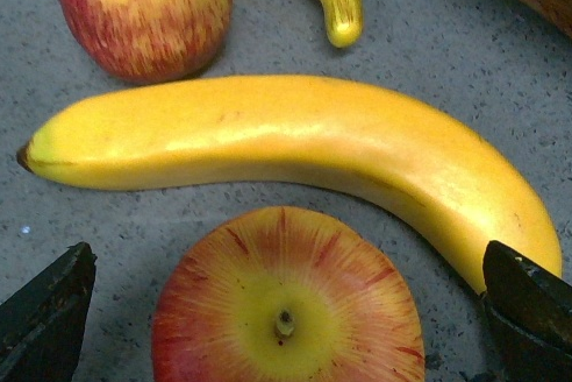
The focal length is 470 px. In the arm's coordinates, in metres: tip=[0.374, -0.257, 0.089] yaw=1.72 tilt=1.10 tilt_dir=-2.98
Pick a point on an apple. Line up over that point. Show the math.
Apple: pixel (287, 323)
Going straight down, the gripper lands at: (278, 256)
Offset right in the picture ≈ 0.001 m
Offset up in the picture ≈ -0.014 m
Picture right, in the arm's axes = (cos(yaw), sin(yaw)) = (cos(1.72), sin(1.72)) = (-0.149, 0.989)
Picture up, in the arm's axes = (-sin(yaw), cos(yaw)) = (-0.989, -0.149)
Move = offset right × picture right + offset up × picture up = 0.001 × (-0.149, 0.989) + (-0.014) × (-0.989, -0.149) = (0.014, 0.003) m
Target = tip + move = (0.374, -0.257) + (0.014, 0.003) = (0.388, -0.254) m
Length of the move = √(0.014² + 0.003²) = 0.014 m
Lined up to begin with (within 0.02 m)? 0.014 < 0.02, so yes
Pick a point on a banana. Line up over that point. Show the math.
Banana: pixel (362, 140)
Going straight down, the gripper lands at: (278, 256)
Offset right in the picture ≈ 0.030 m
Offset up in the picture ≈ 0.048 m
Picture right, in the arm's axes = (cos(yaw), sin(yaw)) = (cos(1.72), sin(1.72)) = (-0.149, 0.989)
Picture up, in the arm's axes = (-sin(yaw), cos(yaw)) = (-0.989, -0.149)
Move = offset right × picture right + offset up × picture up = 0.030 × (-0.149, 0.989) + 0.048 × (-0.989, -0.149) = (-0.052, 0.023) m
Target = tip + move = (0.374, -0.257) + (-0.052, 0.023) = (0.322, -0.234) m
Length of the move = √((-0.052)² + 0.023²) = 0.057 m
Lined up to begin with (within 0.02 m)? 0.057 ≥ 0.02, so no
